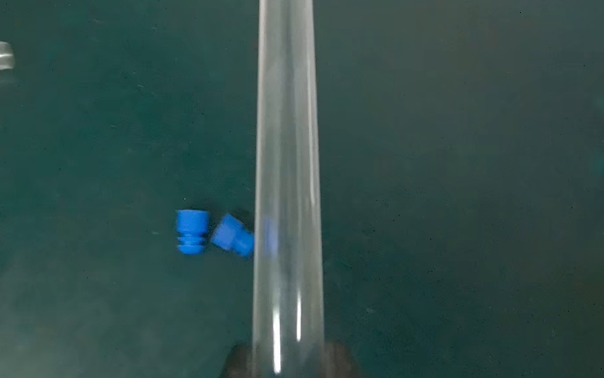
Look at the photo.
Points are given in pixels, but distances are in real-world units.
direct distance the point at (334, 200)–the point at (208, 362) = 4.2 inches
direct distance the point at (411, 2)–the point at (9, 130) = 11.0 inches
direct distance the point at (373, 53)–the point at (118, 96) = 6.7 inches
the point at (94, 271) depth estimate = 9.4 inches
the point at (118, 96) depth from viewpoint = 10.4 inches
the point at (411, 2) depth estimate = 12.5 inches
